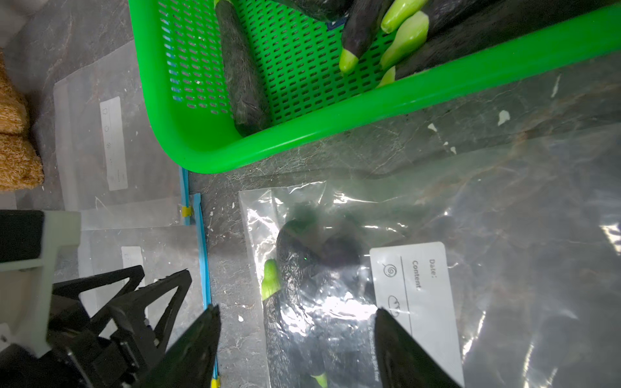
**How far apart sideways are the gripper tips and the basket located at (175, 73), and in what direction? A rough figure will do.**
Left: 110 mm.

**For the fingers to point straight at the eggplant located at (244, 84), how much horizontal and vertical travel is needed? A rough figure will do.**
Left: 55 mm and up: 83 mm.

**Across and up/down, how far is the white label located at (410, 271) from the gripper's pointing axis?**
Right: 84 mm and down: 35 mm.

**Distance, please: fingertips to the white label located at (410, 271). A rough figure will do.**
Roughly 110 mm.

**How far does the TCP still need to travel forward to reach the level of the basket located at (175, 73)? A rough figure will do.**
Roughly 151 mm.

